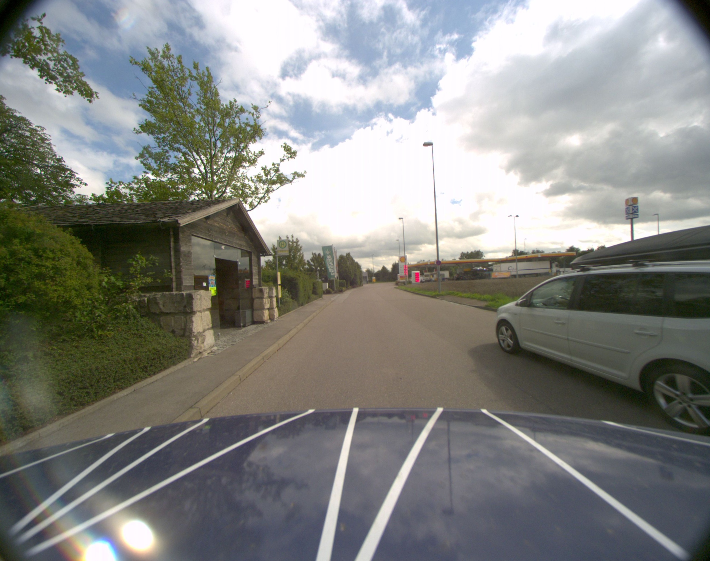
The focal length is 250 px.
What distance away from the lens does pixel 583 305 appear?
333 centimetres

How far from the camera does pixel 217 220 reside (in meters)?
6.65

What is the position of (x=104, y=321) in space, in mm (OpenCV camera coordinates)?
(-3950, 602, 3906)

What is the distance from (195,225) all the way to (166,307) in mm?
1819

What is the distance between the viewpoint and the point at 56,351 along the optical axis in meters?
3.22

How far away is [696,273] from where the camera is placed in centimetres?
268

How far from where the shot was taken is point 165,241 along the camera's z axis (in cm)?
473

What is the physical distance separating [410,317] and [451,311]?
2.79 m

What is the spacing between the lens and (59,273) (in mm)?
2696

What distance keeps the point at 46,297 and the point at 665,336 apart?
6.13 m

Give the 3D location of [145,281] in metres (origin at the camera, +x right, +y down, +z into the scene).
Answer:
(-4.09, -0.04, 4.82)

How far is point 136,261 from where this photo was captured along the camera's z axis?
15.7 ft

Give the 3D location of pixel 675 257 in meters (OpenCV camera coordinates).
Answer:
(3.72, -0.30, 2.91)

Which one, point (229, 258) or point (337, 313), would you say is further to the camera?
point (337, 313)

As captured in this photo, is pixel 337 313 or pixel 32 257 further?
pixel 337 313

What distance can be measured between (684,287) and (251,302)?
9.42m

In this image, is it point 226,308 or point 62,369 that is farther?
point 226,308

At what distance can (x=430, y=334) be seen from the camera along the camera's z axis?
7.63 m

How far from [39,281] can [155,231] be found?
2.17m

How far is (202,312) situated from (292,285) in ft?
24.6

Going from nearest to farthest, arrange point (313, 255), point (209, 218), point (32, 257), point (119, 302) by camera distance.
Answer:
point (32, 257) → point (119, 302) → point (209, 218) → point (313, 255)

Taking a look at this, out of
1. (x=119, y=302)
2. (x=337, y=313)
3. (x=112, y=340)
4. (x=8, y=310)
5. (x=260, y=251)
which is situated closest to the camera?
(x=8, y=310)

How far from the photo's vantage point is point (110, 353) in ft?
11.8
